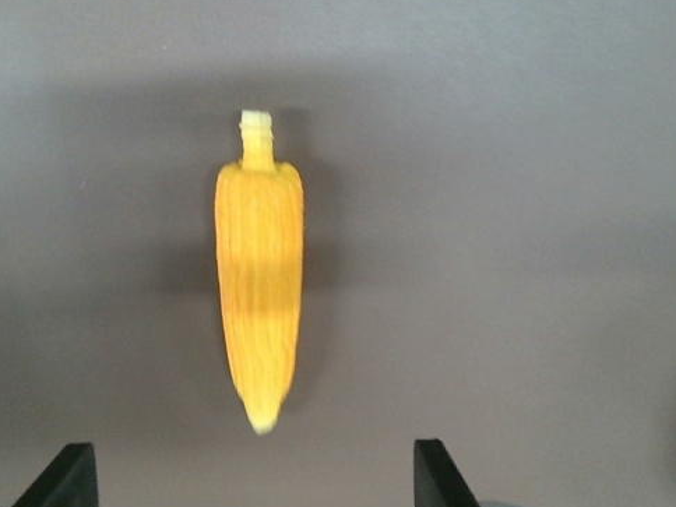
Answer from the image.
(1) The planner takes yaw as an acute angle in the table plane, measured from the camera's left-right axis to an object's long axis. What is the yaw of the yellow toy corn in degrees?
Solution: 89°
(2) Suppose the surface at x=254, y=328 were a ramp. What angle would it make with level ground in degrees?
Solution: 5°
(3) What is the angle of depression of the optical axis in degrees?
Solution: 70°
